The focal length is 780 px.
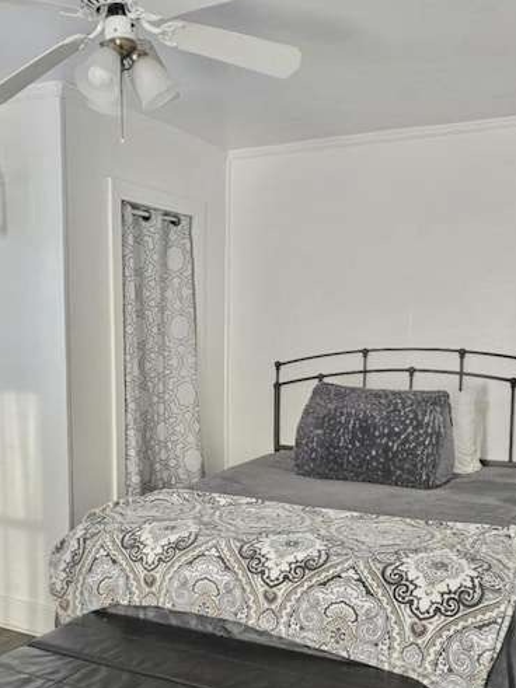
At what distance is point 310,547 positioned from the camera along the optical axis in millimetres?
2383

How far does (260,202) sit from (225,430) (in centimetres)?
138

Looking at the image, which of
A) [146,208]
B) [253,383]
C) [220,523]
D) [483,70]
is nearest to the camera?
[220,523]

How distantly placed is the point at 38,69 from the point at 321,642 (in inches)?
73.0

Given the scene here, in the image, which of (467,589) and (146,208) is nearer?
(467,589)

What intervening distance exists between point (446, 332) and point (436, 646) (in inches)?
92.7

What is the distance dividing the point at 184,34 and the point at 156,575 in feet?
5.29

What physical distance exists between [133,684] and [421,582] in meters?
0.86

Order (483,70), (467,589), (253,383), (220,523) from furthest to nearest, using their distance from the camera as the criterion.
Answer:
1. (253,383)
2. (483,70)
3. (220,523)
4. (467,589)

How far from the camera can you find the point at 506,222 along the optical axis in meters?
4.11

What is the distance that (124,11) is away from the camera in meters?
2.24

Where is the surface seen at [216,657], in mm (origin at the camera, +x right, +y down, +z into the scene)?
(-119, 921, 2190)

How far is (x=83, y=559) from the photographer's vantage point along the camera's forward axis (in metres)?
2.61

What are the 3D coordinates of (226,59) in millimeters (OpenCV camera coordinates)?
(-92, -779, 2244)

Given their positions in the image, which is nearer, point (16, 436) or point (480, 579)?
point (480, 579)

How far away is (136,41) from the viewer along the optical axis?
2.19 m

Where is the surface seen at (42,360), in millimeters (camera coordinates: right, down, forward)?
(-964, 77, 3425)

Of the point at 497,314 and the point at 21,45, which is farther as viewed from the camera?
the point at 497,314

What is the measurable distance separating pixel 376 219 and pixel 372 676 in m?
2.81

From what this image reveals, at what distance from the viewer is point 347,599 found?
222cm

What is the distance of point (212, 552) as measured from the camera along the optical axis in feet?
7.98

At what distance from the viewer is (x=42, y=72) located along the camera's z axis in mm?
2325

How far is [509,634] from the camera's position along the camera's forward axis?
2.15 metres
